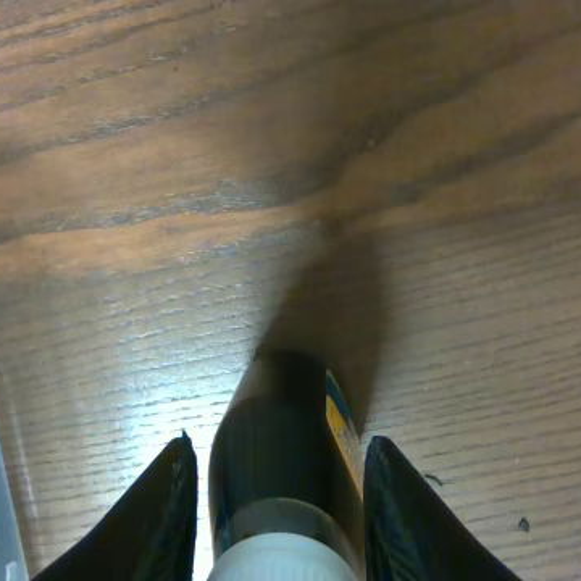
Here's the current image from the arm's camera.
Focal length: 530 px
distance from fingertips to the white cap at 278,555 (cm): 1.6
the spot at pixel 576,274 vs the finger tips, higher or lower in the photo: higher
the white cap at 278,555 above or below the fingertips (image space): below
